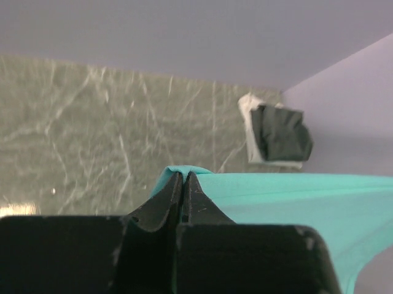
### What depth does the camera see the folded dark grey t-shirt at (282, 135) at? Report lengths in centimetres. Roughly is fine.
77 cm

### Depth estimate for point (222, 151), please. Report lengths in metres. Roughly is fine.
0.69 m

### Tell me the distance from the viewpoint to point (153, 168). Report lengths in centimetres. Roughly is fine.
56 cm

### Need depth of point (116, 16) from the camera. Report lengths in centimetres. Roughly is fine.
43 cm

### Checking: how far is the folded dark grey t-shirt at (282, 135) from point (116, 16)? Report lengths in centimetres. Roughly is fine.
58 cm

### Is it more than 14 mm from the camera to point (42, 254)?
yes

